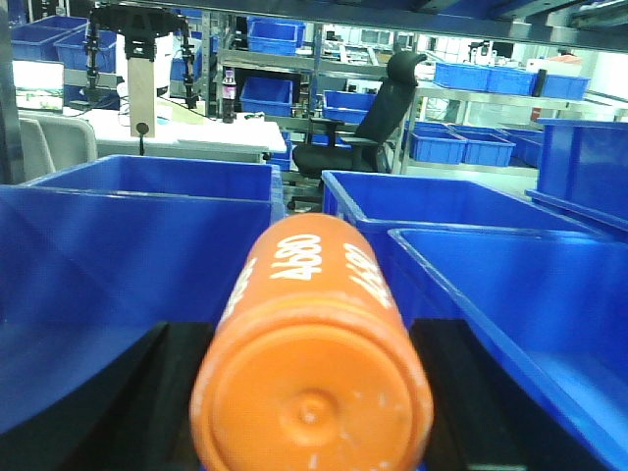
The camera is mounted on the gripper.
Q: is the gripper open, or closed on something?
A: closed on an orange object
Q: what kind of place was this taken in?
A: It looks like a workshop or lab with metal shelving and lots of blue plastic bins.
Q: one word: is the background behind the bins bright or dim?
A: Bright
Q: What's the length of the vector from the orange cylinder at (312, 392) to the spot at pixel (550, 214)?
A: 0.786 m.
